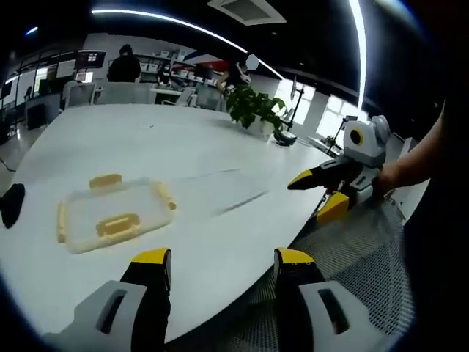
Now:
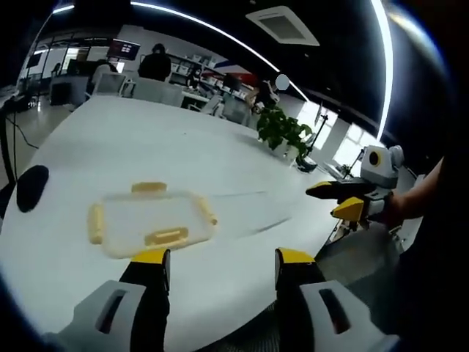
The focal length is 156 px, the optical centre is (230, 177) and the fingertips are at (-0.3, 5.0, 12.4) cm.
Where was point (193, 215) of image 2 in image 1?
[151, 202]
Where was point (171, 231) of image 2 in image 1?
[118, 218]
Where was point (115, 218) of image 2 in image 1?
[77, 216]
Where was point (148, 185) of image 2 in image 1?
[103, 179]
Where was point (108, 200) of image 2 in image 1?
[73, 200]
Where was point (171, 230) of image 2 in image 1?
[118, 218]
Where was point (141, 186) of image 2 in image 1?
[97, 181]
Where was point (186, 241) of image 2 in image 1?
[139, 228]
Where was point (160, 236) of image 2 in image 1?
[109, 225]
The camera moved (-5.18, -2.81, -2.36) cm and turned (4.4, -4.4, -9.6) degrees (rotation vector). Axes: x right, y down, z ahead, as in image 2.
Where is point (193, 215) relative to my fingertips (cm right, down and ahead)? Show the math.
Same point in image 1: (151, 202)
Lens distortion: too large to triangulate
Depth ≈ 25.4 cm
Right of the camera ≈ -6.3 cm
Down from the camera ≈ 6.5 cm
From the fingertips = (right, down, depth) − fingertips = (-6.3, 6.5, 25.4) − (-0.3, 5.0, 12.4) = (-6.0, 1.5, 13.0) cm
If I closed now, would that point be between the fingertips? no
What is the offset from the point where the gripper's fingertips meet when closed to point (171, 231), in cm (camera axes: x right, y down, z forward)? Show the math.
Same point in image 1: (118, 218)
Lens distortion: too large to triangulate
Depth ≈ 17.3 cm
Right of the camera ≈ -7.2 cm
Down from the camera ≈ 6.6 cm
From the fingertips = (right, down, depth) − fingertips = (-7.2, 6.6, 17.3) − (-0.3, 5.0, 12.4) = (-6.9, 1.6, 4.9) cm
If I closed now, would that point be between the fingertips? no
